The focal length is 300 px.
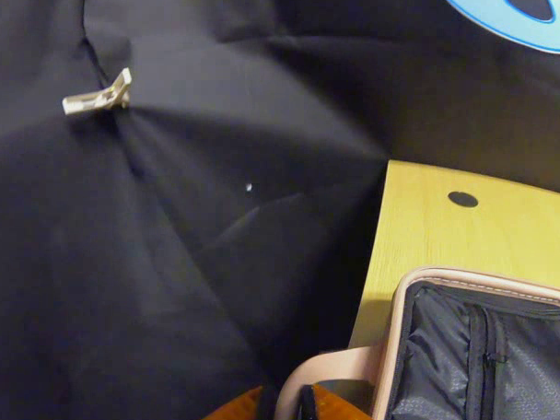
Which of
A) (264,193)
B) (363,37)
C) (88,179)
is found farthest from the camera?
(264,193)

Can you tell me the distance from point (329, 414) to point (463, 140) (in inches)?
20.13

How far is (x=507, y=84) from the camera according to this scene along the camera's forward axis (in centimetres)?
32.1

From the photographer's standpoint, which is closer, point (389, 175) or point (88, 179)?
point (88, 179)

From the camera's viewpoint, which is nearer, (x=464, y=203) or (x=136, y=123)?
(x=136, y=123)

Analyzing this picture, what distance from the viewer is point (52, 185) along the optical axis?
245 millimetres

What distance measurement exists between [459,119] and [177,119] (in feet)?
1.403

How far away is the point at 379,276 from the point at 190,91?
14.48 inches

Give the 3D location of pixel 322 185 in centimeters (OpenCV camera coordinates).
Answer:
(7.5, -5.1, 52.8)

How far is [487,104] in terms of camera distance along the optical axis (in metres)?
0.364

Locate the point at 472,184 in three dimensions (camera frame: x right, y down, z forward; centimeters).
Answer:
(34.2, -6.6, 45.5)

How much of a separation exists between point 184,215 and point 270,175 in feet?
0.526

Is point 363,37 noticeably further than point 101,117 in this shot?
Yes

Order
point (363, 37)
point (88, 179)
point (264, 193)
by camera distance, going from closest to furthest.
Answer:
point (88, 179) < point (363, 37) < point (264, 193)

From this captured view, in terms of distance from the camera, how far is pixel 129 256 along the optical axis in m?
0.312

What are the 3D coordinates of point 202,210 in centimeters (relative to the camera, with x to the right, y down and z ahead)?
(-11.1, -0.2, 41.8)

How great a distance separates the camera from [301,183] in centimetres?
51.5

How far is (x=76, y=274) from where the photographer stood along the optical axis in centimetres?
25.5

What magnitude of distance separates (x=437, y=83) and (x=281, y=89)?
0.243 meters

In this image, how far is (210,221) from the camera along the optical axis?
16.92 inches

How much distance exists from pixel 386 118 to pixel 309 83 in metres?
0.143

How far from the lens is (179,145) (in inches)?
14.84

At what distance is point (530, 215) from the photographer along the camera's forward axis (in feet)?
1.237
